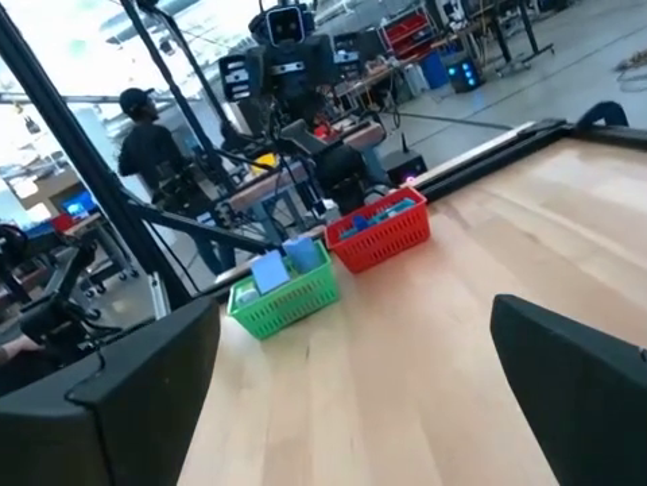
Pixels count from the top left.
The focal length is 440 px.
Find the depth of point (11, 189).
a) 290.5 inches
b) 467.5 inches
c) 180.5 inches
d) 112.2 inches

c

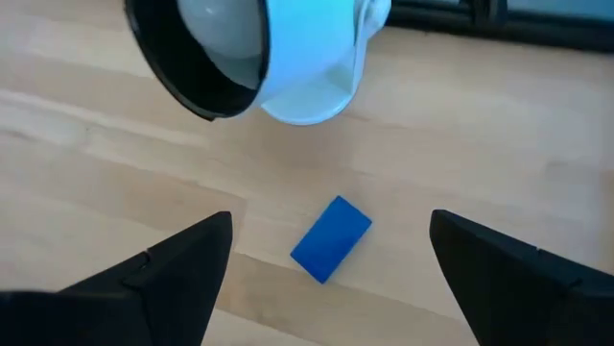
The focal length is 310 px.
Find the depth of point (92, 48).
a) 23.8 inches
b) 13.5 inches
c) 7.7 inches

b

